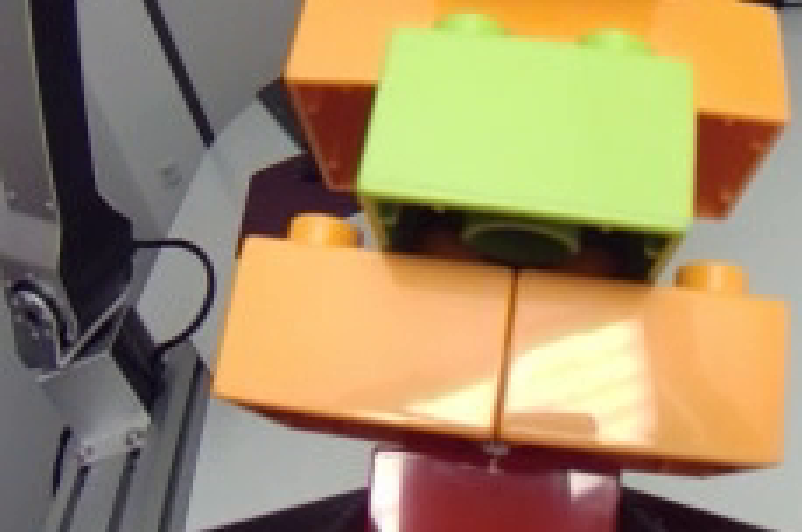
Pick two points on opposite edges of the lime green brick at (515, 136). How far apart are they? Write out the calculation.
Real span ≈ 3.1 cm
Opposite edges: (373, 118), (693, 159)
Span in pixels = √((693 − 373)² + (159 − 118)²) = 323 px
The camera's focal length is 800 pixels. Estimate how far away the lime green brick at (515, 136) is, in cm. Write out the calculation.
Distance = focal length × real span ÷ span in pixels = 800 × 3.1 ÷ 323 = 7.7 cm
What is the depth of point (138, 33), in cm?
259.6
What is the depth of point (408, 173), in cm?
7.4
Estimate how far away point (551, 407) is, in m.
0.081
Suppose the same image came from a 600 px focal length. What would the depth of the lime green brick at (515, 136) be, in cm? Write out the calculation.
Distance = focal length × real span ÷ span in pixels = 600 × 3.1 ÷ 323 = 5.8 cm
